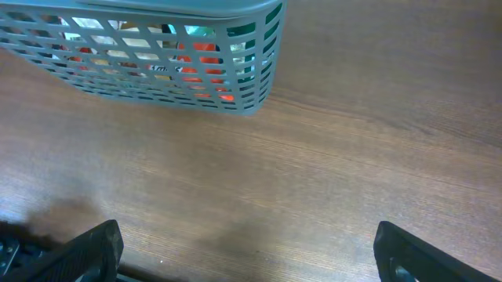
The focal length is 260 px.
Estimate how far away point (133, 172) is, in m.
0.430
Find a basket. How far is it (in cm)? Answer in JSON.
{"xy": [173, 53], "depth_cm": 25.9}
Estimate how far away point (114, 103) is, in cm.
48.0
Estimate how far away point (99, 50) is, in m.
0.275
